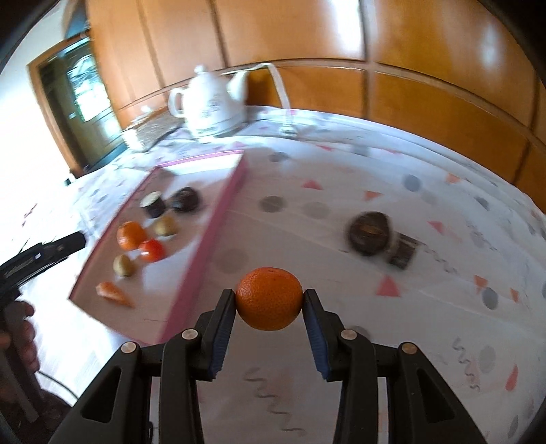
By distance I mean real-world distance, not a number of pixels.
1. Length of the straight line joining the point at x=390, y=116 and the point at x=311, y=61?
8.1 inches
2. how far away is the point at x=373, y=198 from the point at x=374, y=316
6.2 inches
3. I'm trying to figure out if the point at x=373, y=198 or the point at x=390, y=116 is closer to the camera. Which?
the point at x=373, y=198
4. So how far away from us is the point at x=374, y=316 in this picture?
6.2 inches
